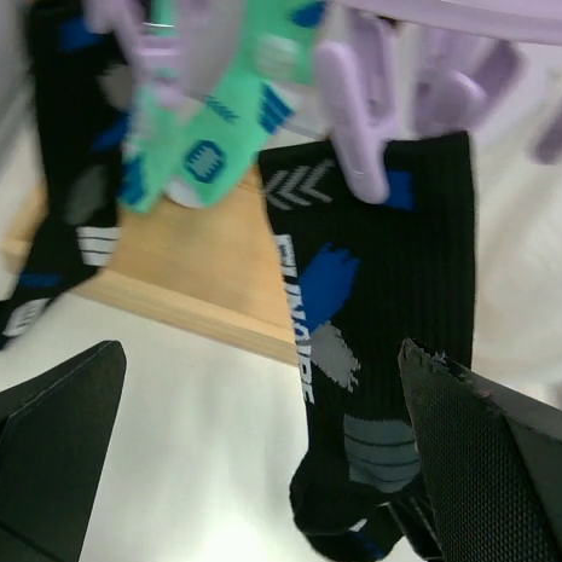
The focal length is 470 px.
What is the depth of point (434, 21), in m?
0.148
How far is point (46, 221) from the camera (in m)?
0.371
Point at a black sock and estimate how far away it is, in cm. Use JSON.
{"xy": [377, 274], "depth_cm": 20.4}
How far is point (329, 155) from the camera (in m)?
0.185
